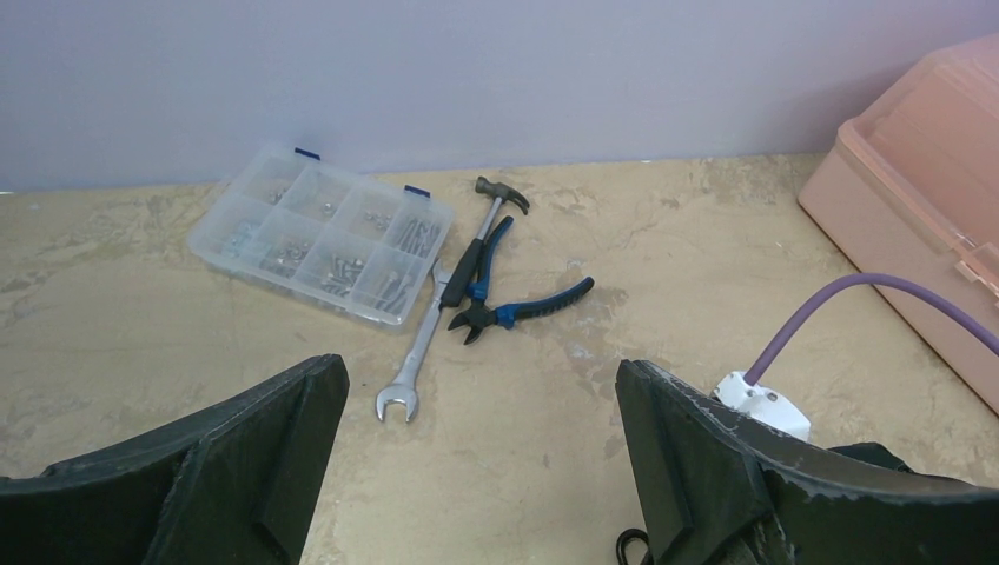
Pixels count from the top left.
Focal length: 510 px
Prompt: How far laterally do the gripper fingers have to travel to be aligned with the organizer located at (x=313, y=230)? Use inches. Roughly is fine.
Response: 7 in left

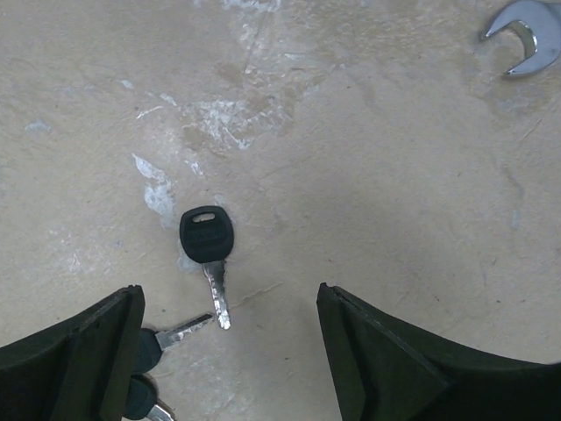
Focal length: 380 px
Prompt: How far laterally do the gripper fingers have to travel to be aligned with the small wrench located at (x=547, y=24)? Use inches. Roughly is fine.
Response: 6 in right

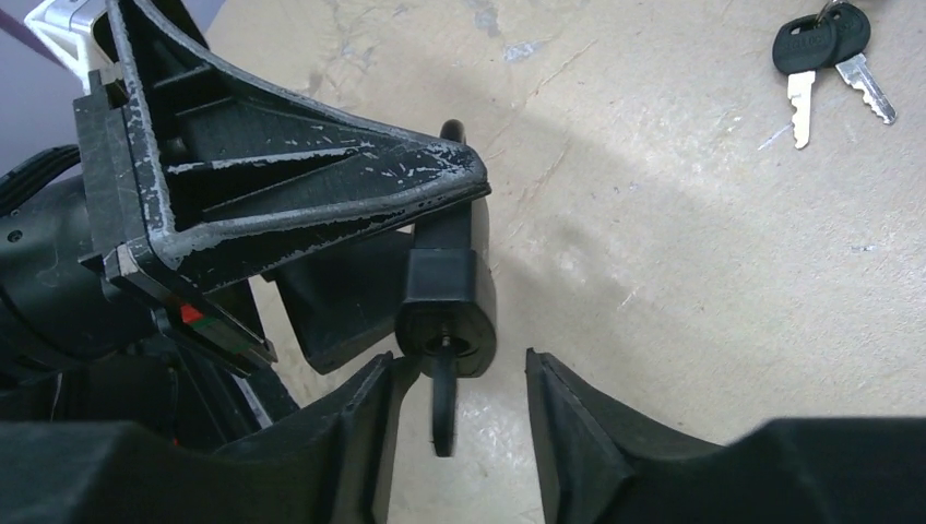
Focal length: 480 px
Prompt: How far laterally do the gripper fingers have to travel to be aligned with the black-headed key located at (x=805, y=48)? Use inches. Roughly is fine.
Response: 5 in right

